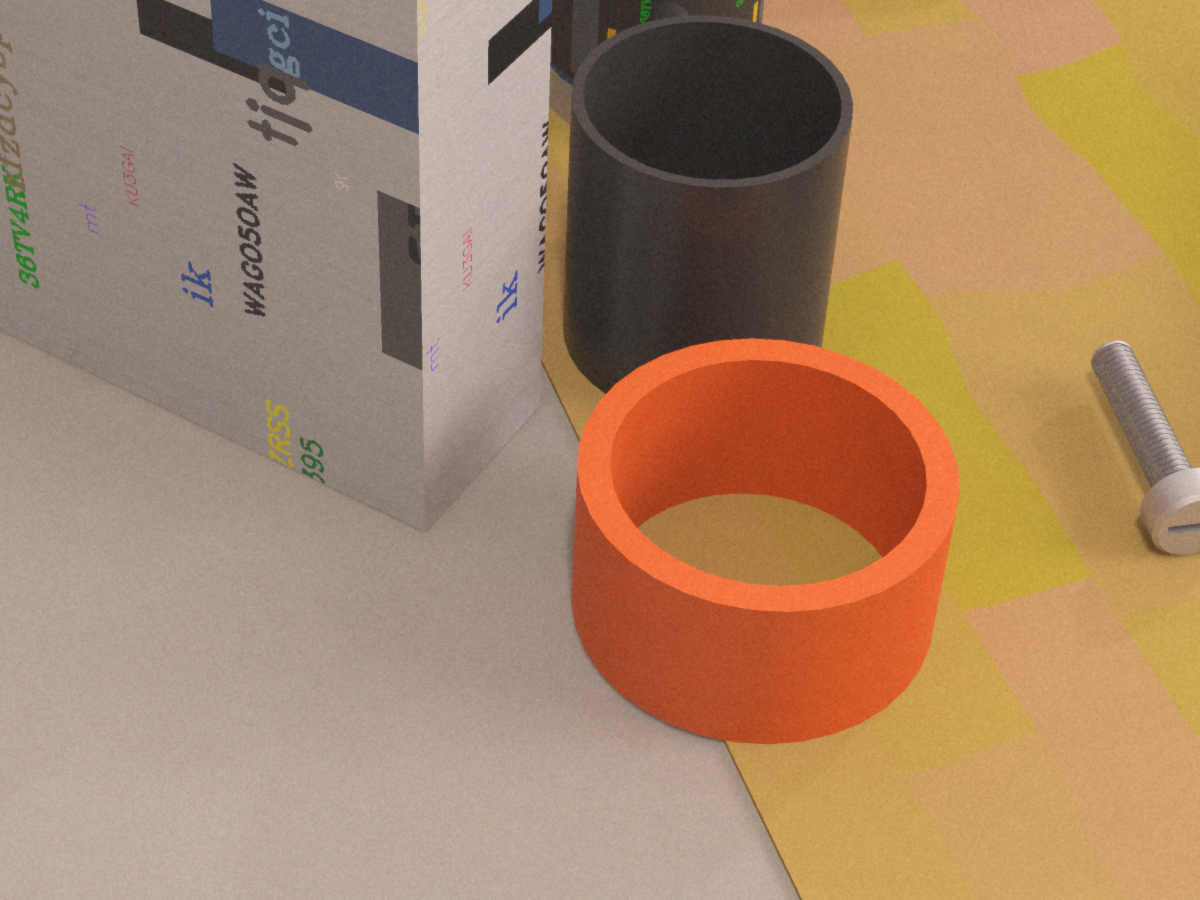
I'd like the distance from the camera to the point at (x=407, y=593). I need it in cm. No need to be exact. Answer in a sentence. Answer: Its depth is about 65 centimetres.
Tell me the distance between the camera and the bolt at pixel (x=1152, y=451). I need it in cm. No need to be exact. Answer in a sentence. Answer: It's about 67 centimetres away.
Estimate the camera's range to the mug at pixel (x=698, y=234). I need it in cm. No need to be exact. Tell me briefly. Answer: 65 centimetres from the camera.
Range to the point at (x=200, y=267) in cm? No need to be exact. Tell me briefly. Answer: 64 centimetres, roughly.
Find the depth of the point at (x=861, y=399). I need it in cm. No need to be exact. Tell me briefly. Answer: 64 centimetres or so.
